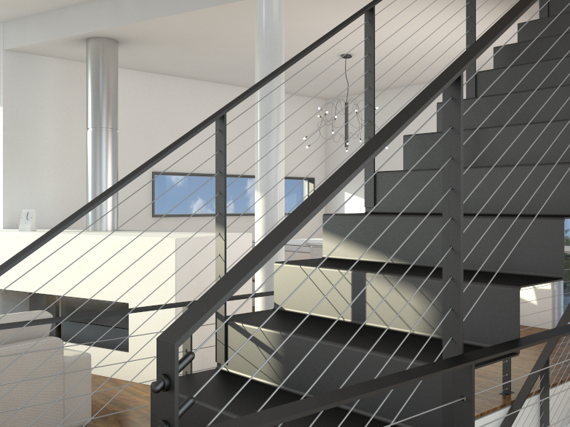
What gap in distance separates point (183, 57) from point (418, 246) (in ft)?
11.6

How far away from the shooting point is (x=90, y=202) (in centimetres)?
180

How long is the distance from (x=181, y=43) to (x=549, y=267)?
3521 millimetres

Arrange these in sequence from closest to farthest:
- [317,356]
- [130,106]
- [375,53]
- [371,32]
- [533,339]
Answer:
[533,339]
[317,356]
[371,32]
[375,53]
[130,106]

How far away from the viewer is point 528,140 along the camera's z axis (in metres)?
2.34

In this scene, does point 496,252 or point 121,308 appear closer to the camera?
point 496,252

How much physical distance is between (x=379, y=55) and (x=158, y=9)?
6.04 ft

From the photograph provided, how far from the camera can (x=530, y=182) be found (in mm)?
2077

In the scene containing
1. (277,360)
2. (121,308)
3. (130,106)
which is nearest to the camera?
(277,360)

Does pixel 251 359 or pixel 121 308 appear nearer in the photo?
pixel 251 359

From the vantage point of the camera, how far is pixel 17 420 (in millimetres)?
2681

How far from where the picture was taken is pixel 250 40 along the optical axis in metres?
4.57

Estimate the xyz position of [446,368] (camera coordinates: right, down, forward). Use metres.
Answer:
(0.32, 0.31, 1.28)

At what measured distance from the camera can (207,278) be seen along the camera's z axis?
12.6ft

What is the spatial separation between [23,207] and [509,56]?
3.69 meters

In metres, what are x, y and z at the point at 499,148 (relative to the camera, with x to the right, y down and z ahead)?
(0.81, -0.24, 2.42)

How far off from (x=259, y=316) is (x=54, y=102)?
369cm

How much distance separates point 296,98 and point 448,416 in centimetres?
572

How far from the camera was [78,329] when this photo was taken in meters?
4.01

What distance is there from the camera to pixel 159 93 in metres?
5.78

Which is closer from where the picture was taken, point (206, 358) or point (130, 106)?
point (206, 358)

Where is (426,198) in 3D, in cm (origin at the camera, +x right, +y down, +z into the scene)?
(52, -5, 238)

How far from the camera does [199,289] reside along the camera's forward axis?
12.4 feet
